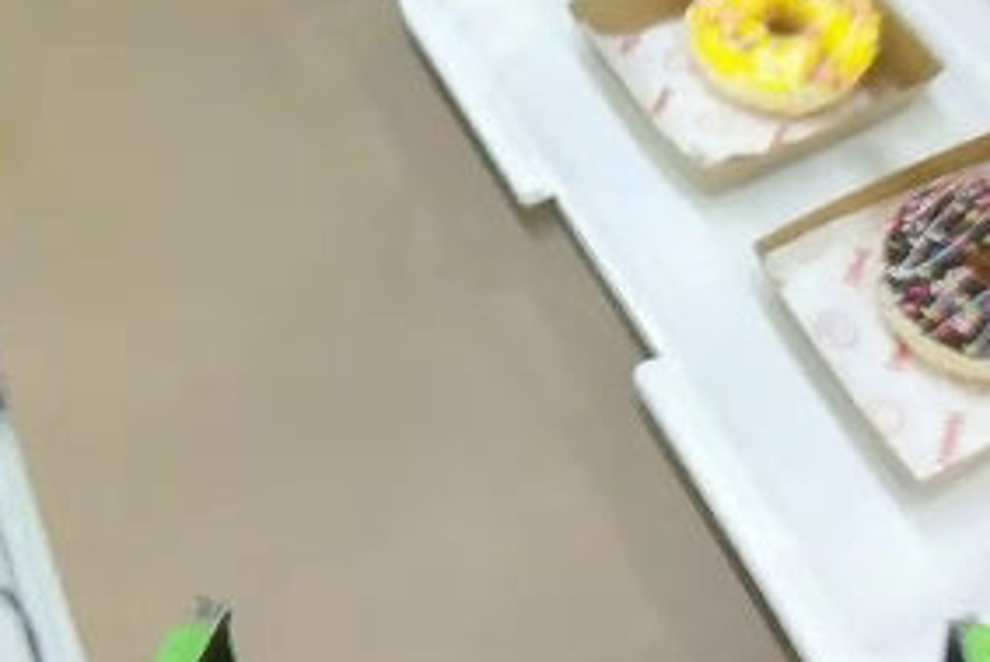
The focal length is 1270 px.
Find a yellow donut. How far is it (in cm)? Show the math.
Location: (785, 33)
Endpoints: (690, 35), (879, 35)
Apparent size = 879 - 690 = 189 px
Physical size ≈ 9.2 cm
Distance = focal length · physical size / apparent size = 1270 · 9.2 / 189 = 61.8 cm
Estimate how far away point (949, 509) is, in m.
0.490
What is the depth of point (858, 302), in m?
0.545
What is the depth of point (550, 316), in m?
0.564
